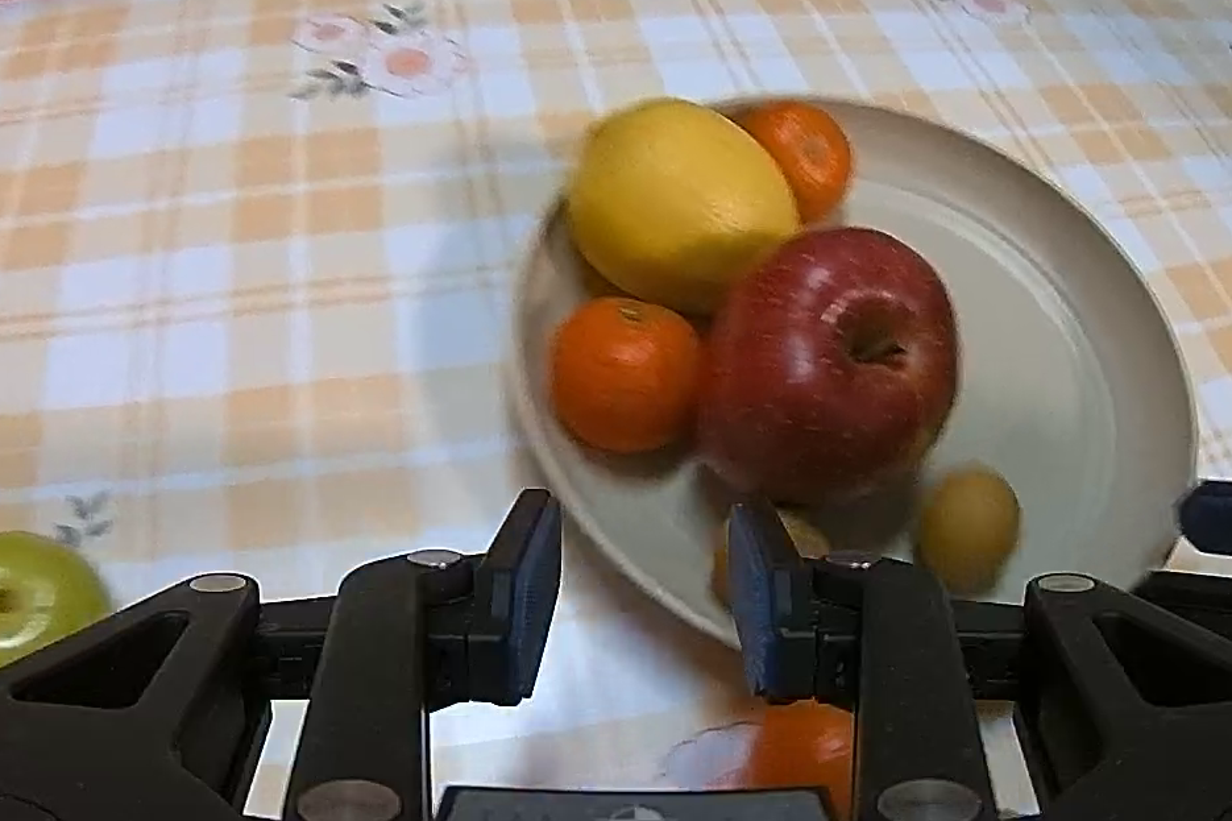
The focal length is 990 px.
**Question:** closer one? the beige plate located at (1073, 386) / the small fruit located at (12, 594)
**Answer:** the small fruit

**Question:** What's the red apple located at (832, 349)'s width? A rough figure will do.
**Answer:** approximately 0.06 meters

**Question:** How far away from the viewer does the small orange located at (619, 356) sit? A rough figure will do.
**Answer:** approximately 0.23 meters

